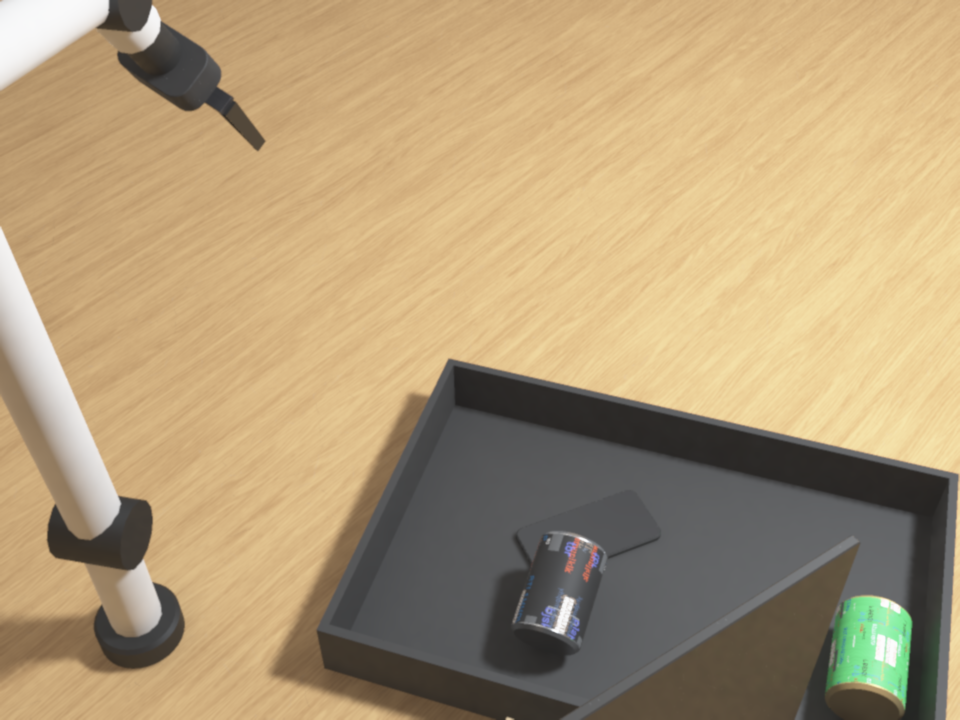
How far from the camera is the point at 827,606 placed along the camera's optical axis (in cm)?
82.6

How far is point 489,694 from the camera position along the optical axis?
1.144 meters

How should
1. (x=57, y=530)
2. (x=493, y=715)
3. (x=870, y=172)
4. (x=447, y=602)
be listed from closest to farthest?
(x=57, y=530) < (x=493, y=715) < (x=447, y=602) < (x=870, y=172)

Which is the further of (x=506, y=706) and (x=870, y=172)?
(x=870, y=172)

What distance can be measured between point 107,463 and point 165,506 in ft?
0.348

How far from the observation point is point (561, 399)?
4.604ft

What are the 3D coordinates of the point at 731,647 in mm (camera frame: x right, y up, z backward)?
(165, -188, -765)

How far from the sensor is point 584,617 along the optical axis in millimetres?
1188

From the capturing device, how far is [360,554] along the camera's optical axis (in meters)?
1.229

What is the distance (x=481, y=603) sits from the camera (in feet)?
4.162

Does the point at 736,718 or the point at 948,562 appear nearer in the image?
the point at 736,718

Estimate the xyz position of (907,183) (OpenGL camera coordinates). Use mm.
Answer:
(655, 270, -1789)

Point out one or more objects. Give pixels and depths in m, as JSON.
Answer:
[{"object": "can", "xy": [559, 593], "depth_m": 1.181}]

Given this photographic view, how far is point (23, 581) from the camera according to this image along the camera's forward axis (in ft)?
4.262

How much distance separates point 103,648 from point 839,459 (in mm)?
827

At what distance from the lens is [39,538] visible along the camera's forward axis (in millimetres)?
1340

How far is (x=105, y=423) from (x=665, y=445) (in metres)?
0.695

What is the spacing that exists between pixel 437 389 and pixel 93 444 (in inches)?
18.46
